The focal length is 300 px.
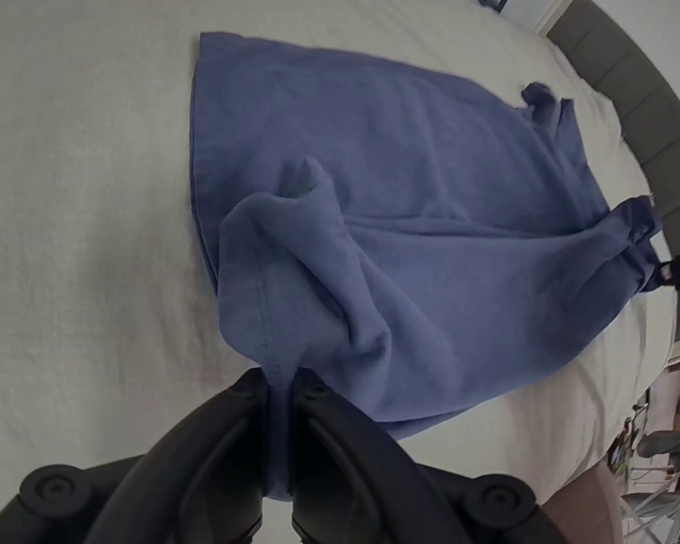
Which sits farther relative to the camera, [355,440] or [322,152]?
[322,152]

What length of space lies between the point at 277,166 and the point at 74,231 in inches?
5.60

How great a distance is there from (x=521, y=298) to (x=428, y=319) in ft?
0.34

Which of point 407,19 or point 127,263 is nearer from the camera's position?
point 127,263

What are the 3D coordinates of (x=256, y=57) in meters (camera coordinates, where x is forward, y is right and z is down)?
(0.219, -0.068, -0.193)

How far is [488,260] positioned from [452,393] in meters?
0.11

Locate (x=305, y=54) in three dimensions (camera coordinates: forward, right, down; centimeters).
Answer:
(24.1, -2.5, -20.8)

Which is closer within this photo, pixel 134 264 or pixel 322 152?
pixel 134 264

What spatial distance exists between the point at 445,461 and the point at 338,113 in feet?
0.93

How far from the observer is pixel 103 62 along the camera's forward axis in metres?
0.17

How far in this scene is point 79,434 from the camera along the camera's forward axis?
11.2cm

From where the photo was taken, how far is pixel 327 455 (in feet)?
0.23

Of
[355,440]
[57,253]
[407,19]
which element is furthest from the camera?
[407,19]

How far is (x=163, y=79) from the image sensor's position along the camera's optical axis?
0.18 meters

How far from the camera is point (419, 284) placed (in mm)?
205

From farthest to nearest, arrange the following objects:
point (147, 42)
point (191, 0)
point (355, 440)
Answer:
point (191, 0)
point (147, 42)
point (355, 440)

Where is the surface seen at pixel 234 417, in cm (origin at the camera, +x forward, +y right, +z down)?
(7.4, -2.7, 4.1)

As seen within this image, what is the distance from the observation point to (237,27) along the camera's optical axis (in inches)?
9.03

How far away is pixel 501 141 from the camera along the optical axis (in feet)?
0.98

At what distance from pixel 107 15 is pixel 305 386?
1.339 ft

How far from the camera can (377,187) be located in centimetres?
21.9

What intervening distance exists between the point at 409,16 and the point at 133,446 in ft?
2.01

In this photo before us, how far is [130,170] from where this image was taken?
15.9 centimetres
